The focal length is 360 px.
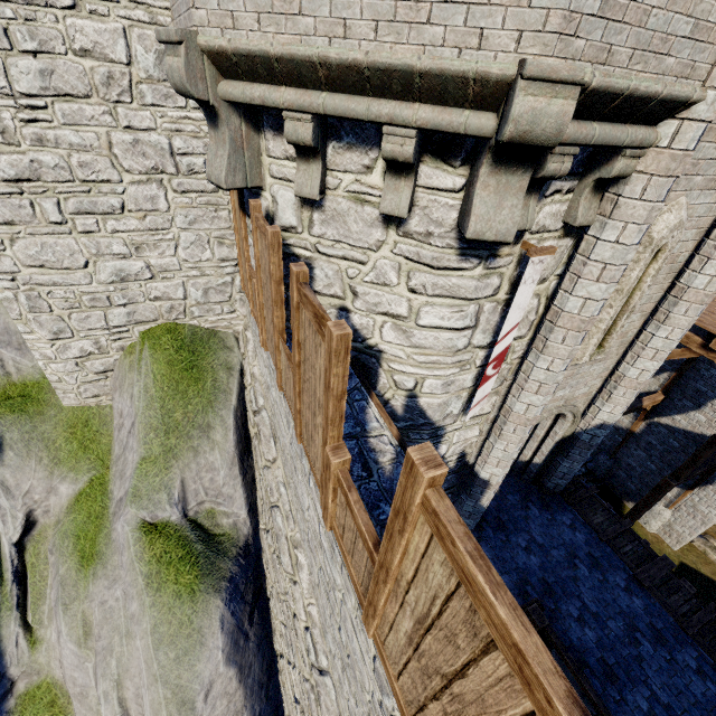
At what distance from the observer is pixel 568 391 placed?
7230 mm

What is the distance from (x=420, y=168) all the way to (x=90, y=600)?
30.1 feet

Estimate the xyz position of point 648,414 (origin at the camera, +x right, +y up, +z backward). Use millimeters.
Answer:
(11835, -2303, -14594)

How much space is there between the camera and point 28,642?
7203 millimetres

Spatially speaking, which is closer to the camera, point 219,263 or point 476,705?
point 476,705

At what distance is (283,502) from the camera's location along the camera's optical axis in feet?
21.7

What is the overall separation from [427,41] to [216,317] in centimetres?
622

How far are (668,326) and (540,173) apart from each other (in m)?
4.93

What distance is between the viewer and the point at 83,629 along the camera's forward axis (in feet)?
22.1

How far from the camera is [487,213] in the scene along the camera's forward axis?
11.3 ft

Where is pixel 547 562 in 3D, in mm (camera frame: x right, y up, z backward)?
(4345, -4678, -8203)

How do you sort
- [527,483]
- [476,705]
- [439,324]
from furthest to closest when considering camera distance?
[527,483], [439,324], [476,705]

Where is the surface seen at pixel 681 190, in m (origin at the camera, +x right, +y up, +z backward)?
(4.36, 2.25, -4.82)

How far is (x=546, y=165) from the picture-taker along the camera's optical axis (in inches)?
131

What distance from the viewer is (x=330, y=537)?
3.81 m

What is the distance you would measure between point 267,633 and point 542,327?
8.89 m

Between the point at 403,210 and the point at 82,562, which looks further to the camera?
the point at 82,562

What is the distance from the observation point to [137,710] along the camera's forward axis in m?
6.45

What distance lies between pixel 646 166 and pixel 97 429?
10098 mm

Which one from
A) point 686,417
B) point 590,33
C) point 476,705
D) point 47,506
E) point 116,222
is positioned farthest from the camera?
point 686,417

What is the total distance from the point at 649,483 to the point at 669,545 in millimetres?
2541

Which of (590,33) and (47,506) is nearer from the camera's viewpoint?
(590,33)

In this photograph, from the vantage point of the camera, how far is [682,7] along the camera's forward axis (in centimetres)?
276
